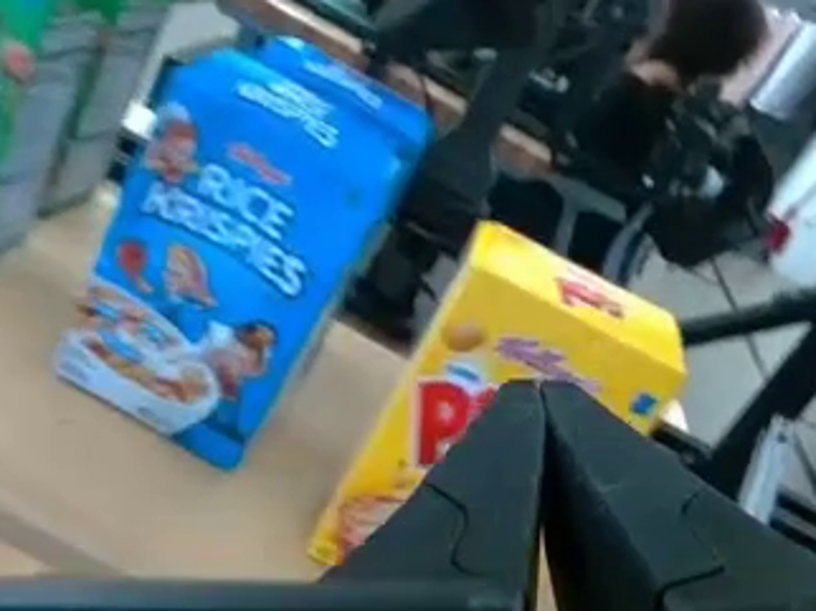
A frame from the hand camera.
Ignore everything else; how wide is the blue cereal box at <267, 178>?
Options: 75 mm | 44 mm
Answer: 75 mm
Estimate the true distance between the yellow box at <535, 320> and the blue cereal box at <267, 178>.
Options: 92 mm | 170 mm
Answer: 92 mm
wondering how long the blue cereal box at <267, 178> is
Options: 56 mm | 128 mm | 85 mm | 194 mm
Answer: 128 mm
